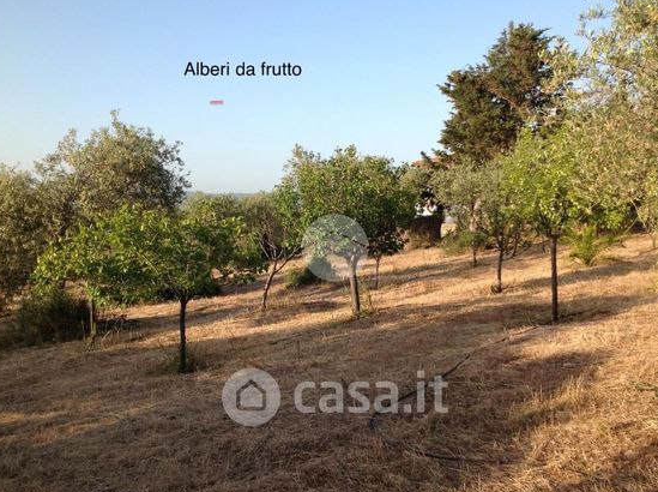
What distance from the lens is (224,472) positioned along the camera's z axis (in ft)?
21.1

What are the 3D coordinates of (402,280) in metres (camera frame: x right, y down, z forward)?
(3.48, 1.63, 24.71)

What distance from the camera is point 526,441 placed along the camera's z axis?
6265mm

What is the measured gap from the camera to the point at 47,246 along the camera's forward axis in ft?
71.0

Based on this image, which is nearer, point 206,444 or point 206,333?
point 206,444

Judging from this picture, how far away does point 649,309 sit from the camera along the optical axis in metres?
11.9

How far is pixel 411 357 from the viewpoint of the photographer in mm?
10622

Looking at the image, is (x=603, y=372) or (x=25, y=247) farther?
(x=25, y=247)

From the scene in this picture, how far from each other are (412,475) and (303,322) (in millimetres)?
11736

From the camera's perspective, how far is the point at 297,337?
14.8 metres

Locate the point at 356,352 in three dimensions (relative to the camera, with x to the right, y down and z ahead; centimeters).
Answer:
(62, 240, 1171)

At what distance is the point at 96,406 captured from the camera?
9900 millimetres

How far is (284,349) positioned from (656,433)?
29.0 feet

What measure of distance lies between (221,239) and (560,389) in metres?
7.97

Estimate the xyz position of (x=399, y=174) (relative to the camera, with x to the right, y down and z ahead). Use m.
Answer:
(2.72, -2.74, 19.95)

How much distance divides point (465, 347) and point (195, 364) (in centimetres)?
641

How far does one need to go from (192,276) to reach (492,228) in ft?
38.5

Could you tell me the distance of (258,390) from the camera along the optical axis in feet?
31.4

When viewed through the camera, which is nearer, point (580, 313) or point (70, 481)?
point (70, 481)

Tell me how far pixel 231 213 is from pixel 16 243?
1996 centimetres

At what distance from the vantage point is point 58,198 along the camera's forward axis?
22030mm

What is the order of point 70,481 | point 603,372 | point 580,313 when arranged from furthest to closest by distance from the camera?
point 580,313, point 603,372, point 70,481

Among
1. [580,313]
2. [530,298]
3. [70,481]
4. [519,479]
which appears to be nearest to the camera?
[519,479]
